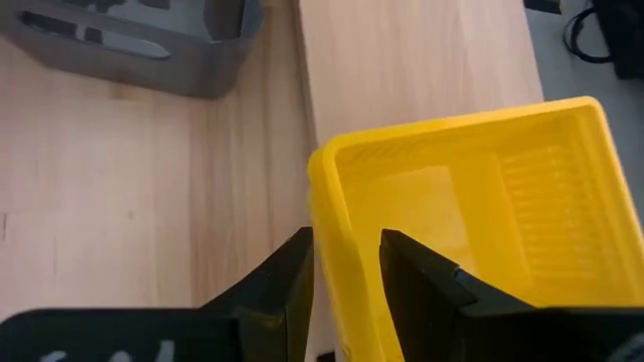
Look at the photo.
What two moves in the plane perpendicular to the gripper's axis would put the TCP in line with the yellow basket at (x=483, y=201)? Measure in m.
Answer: right 0.087 metres / down 0.023 metres
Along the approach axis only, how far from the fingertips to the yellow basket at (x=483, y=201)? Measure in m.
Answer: 0.083 metres
